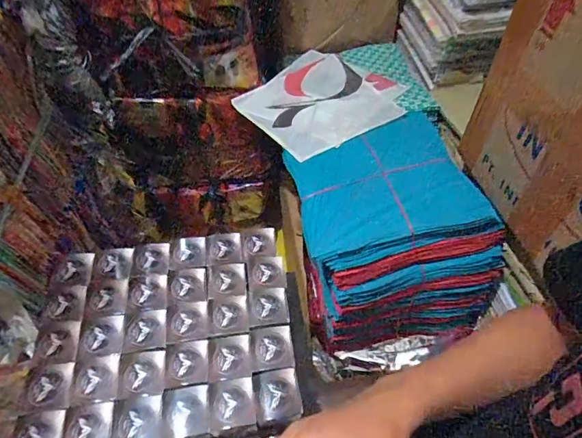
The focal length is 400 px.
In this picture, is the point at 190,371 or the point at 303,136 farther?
the point at 303,136

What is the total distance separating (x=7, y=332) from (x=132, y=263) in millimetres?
263

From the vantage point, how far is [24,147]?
0.82 meters

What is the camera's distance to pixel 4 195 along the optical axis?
0.73 metres

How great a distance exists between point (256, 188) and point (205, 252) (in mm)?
775

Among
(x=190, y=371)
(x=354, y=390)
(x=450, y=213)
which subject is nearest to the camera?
(x=190, y=371)

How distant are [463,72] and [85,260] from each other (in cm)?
99.5

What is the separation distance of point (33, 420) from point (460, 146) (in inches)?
35.61

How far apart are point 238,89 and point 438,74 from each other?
0.53m

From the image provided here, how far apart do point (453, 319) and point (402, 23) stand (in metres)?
0.92

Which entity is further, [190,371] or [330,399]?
[330,399]

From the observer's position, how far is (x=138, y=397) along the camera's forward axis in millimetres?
519

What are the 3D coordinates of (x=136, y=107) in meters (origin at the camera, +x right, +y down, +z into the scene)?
(-0.457, -0.330, 1.173)

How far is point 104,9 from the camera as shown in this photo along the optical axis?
35.94 inches

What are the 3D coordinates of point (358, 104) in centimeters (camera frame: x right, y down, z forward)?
(17.3, -29.5, 102.5)

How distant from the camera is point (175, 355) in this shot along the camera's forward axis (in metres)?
0.56

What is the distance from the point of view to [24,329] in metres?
0.70

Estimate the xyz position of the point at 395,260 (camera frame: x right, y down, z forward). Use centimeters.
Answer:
(21.1, 8.3, 80.0)

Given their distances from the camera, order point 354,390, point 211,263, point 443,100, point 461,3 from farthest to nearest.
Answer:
1. point 443,100
2. point 354,390
3. point 461,3
4. point 211,263

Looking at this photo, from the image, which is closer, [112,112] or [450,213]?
[450,213]

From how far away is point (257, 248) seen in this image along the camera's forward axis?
0.66 meters

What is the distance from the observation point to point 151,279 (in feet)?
2.05

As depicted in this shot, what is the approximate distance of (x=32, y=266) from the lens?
785 mm
